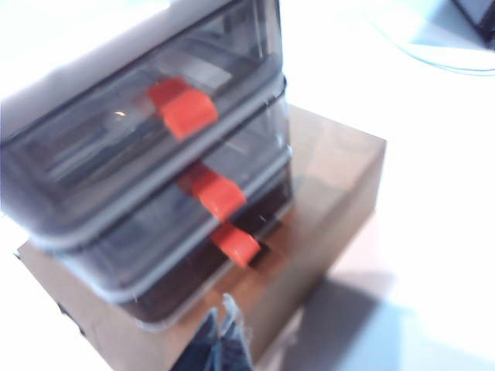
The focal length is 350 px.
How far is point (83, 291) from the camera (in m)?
0.22
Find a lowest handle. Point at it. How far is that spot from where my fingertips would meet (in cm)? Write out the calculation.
Where the fingertips would meet: pixel (219, 327), depth ≈ 9.5 cm
Lowest handle: pixel (236, 243), depth ≈ 19.3 cm
Forward = object depth - fingertip depth = 19.3 - 9.5 = 9.8 cm
Right of the fingertips ≈ -0.1 cm
Down from the fingertips ≈ -0.6 cm
Distance = √(forward² + right² + down²) = √(9.8² + (-0.1)² + (-0.6)²) = 9.8 cm
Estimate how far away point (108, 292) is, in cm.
15.6
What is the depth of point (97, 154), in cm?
11.5
